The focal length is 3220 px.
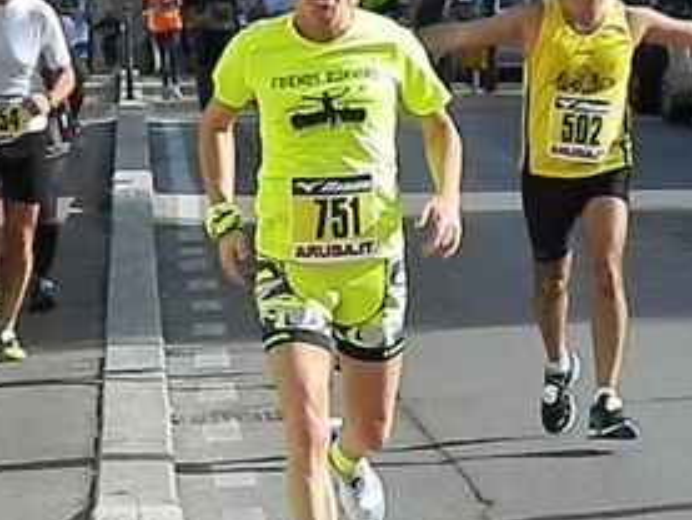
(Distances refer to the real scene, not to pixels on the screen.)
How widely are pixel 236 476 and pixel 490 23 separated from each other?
187cm

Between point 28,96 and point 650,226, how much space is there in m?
7.75

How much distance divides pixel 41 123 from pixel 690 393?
3258 millimetres

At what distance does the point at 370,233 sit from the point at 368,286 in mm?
139

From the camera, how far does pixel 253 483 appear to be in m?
11.2

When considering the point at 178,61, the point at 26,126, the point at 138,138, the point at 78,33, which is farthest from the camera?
the point at 178,61

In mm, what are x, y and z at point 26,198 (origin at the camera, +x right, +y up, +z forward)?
(-1423, 272, 14360)

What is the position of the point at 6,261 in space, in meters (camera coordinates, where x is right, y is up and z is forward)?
(-1.51, -0.01, 14.37)

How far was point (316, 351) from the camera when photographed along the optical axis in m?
8.32

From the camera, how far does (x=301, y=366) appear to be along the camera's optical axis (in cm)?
825

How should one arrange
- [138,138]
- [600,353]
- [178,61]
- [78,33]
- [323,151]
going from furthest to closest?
[178,61], [138,138], [78,33], [600,353], [323,151]

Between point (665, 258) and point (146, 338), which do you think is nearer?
point (146, 338)

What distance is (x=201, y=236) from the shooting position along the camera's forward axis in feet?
68.1

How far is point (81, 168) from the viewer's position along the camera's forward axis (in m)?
26.8

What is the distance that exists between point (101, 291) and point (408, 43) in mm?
9001

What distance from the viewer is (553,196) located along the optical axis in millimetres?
11901

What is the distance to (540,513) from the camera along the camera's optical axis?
10.4 m

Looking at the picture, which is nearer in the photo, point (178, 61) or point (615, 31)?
point (615, 31)

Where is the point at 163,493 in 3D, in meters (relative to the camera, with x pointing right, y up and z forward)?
(-0.58, -0.74, 10.28)

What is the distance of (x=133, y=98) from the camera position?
128 feet

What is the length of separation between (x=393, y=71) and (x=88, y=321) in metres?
7.77

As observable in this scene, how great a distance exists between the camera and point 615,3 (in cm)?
1198

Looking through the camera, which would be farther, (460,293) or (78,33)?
(78,33)
